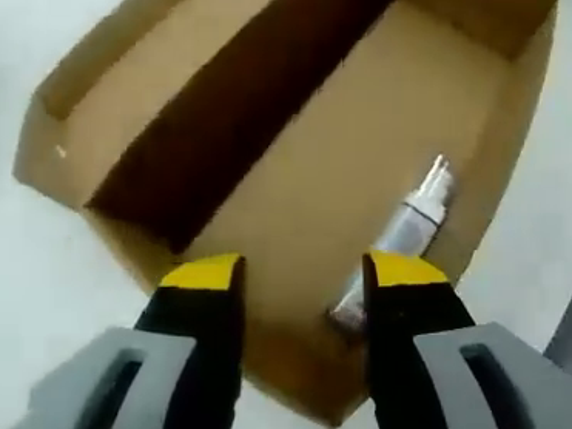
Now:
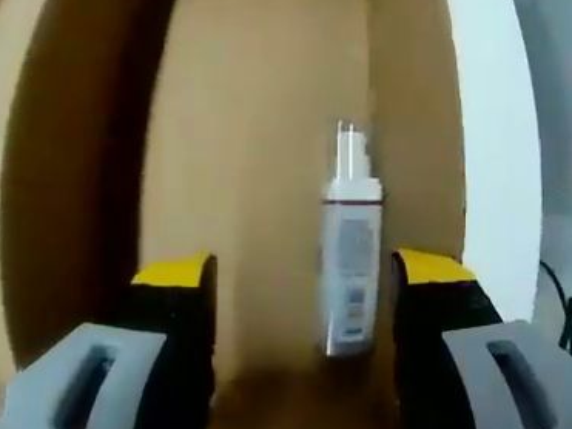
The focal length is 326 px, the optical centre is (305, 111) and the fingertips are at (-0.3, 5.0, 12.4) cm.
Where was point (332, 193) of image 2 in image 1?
[410, 199]
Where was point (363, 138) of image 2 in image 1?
[450, 178]
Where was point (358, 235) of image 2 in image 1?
[410, 235]
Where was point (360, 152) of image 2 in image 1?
[443, 185]
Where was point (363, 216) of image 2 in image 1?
[421, 226]
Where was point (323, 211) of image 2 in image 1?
[398, 209]
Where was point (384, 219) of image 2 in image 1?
[434, 237]
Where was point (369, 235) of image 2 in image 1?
[417, 240]
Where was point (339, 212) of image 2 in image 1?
[407, 213]
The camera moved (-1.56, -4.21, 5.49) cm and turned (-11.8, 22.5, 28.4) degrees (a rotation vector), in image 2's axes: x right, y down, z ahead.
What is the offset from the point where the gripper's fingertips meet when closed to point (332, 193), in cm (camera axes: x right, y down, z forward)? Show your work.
In image 1: (410, 199)
Lens distortion: small
Without the rotation = (410, 199) rotated by (11.8, -22.5, -28.4) degrees = (293, 103)
Disparity in y = 103 − 193 = -90 px
Pixels from centre = 103 − 111 = -8 px
Depth = (focal length × move down − pixels from centre × move ahead) / disparity = (326 × (-4.21) − (-8) × 5.49) / (-90) = (-1372.46 − (-43.92)) / (-90) = -1328.54 / (-90) = 14.8 cm
Right of the camera = (x − centre x) × depth / focal length = (332 − 305) × 14.8 / 326 = 1.2 cm
Down from the camera = (y − centre y) × depth / focal length = (193 − 111) × 14.8 / 326 = 3.7 cm
Offset = (right, down, depth) − fingertips = (1.2, 3.7, 14.8) − (-0.3, 5.0, 12.4) = (1.5, -1.3, 2.4) cm
Would the fingertips close on that exact spot? no
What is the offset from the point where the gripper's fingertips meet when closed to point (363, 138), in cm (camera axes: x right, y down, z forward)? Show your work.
In image 1: (450, 178)
Lens distortion: large, but it mostly cancels out here
Without the rotation = (450, 178) rotated by (11.8, -22.5, -28.4) degrees = (314, 69)
Disparity in y = 69 − 138 = -69 px
Pixels from centre = 69 − 111 = -42 px
Depth = (focal length × move down − pixels from centre × move ahead) / disparity = (326 × (-4.21) − (-42) × 5.49) / (-69) = (-1372.46 − (-230.58)) / (-69) = -1141.88 / (-69) = 16.5 cm
Right of the camera = (x − centre x) × depth / focal length = (363 − 305) × 16.5 / 326 = 2.9 cm
Down from the camera = (y − centre y) × depth / focal length = (138 − 111) × 16.5 / 326 = 1.4 cm
Offset = (right, down, depth) − fingertips = (2.9, 1.4, 16.5) − (-0.3, 5.0, 12.4) = (3.2, -3.6, 4.1) cm
Would the fingertips close on that exact spot? no
